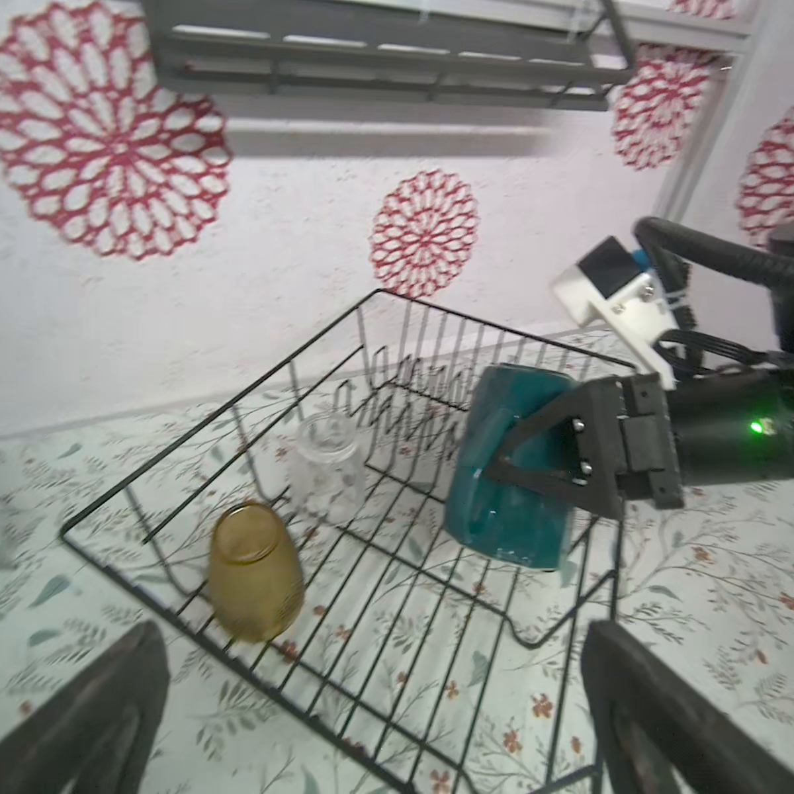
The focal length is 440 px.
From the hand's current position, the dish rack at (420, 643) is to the right.
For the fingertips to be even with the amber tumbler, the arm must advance 15 cm.
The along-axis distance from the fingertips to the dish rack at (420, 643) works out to 17 cm.
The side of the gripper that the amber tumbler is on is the left.
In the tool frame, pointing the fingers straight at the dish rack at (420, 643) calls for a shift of 3 cm right and 24 cm down.
